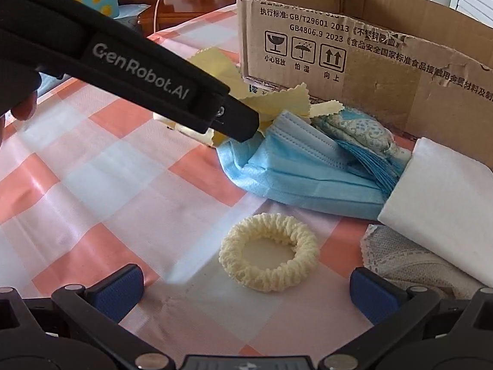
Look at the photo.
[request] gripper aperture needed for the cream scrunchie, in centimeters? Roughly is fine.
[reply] 4 centimeters
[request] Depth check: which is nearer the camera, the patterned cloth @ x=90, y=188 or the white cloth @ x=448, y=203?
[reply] The white cloth
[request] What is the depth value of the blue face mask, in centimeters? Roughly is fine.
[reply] 17 centimeters
